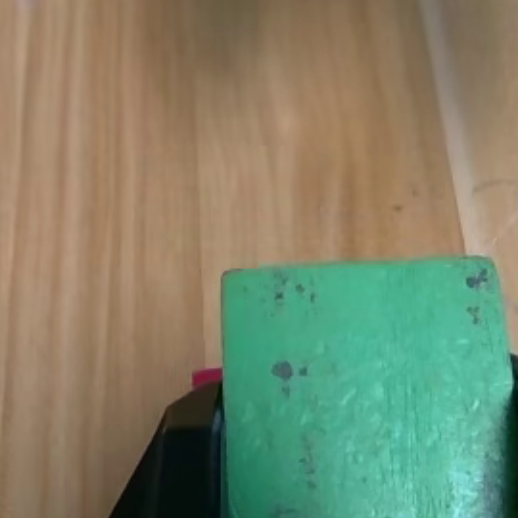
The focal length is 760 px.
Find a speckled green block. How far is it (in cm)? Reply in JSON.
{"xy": [367, 371], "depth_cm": 11.1}
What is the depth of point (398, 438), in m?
0.11
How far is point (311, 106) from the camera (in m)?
0.25
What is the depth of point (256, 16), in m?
0.27
